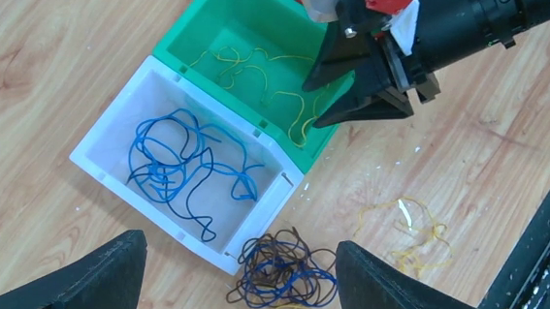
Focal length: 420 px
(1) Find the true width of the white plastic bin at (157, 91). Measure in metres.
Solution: about 0.120 metres
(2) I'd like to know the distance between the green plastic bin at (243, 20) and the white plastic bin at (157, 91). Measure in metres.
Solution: about 0.131 metres
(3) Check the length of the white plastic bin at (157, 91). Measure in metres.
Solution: about 0.185 metres
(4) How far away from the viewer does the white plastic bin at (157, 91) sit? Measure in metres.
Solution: about 0.419 metres
